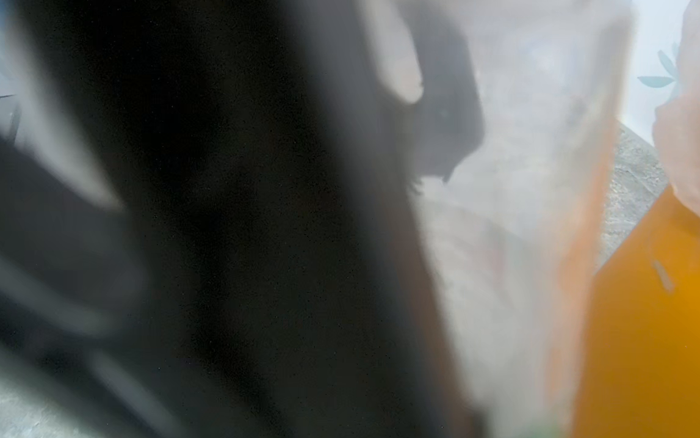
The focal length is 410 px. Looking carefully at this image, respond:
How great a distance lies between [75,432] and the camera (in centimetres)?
28.8

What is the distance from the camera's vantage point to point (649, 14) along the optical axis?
0.48m

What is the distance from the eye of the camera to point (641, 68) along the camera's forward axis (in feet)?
1.66

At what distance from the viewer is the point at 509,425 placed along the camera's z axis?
28.1 cm

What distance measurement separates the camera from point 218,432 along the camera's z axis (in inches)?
3.49

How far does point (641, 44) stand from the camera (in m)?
0.50

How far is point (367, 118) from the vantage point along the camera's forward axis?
78mm

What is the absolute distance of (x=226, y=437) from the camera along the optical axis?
0.288ft

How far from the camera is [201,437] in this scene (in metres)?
0.09
